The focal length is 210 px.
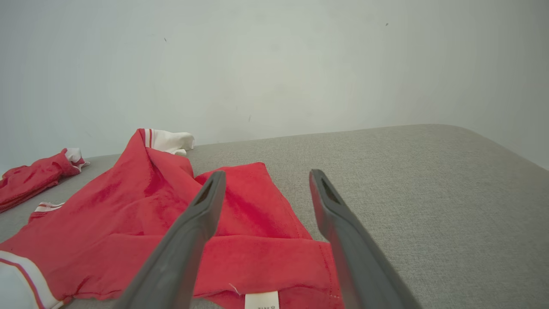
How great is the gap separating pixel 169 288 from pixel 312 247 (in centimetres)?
14.8

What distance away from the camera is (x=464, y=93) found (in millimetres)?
555

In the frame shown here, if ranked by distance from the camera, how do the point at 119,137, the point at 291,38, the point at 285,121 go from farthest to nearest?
the point at 119,137 > the point at 285,121 > the point at 291,38

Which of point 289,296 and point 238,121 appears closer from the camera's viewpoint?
point 289,296

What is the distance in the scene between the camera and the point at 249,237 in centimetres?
19.8

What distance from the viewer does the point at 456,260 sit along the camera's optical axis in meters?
0.178

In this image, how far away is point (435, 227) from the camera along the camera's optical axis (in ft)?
0.682

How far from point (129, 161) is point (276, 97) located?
1.344 ft

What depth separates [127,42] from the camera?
0.561 metres

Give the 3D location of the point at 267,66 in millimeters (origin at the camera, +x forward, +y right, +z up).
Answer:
(566, -24, 284)

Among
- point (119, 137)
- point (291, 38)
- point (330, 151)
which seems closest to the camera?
point (330, 151)

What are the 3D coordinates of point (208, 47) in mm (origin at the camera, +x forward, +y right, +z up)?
(554, -182, 331)

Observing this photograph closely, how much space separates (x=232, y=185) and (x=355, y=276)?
211 mm

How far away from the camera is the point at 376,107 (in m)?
0.593

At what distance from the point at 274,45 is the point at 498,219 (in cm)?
55.5

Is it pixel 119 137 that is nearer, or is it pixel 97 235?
pixel 97 235

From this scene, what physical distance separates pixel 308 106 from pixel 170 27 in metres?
0.423

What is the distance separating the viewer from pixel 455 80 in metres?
0.542

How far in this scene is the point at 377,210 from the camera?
0.235 meters

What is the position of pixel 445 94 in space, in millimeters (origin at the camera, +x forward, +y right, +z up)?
(561, 464, 210)

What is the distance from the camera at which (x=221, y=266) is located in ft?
0.585

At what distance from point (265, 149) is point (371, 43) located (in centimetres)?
40.0

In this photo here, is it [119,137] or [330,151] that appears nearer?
[330,151]
